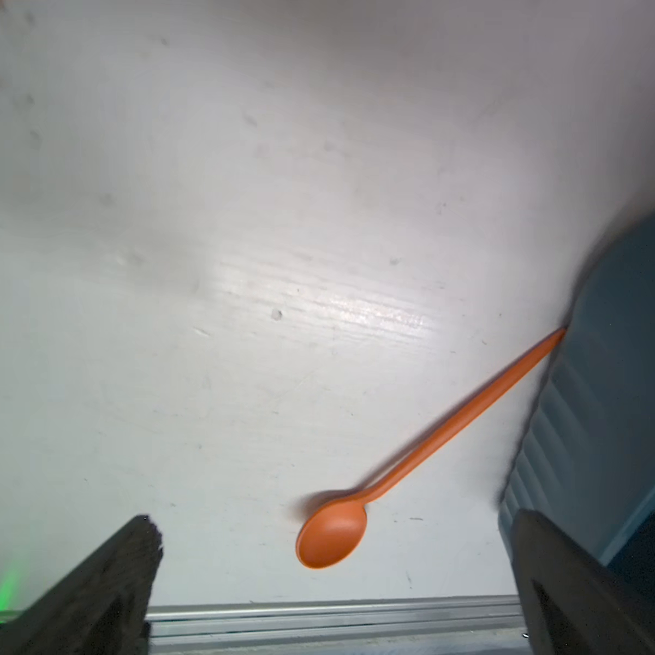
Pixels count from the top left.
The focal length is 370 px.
- fingertips—the orange spoon distance?
- ~13cm.
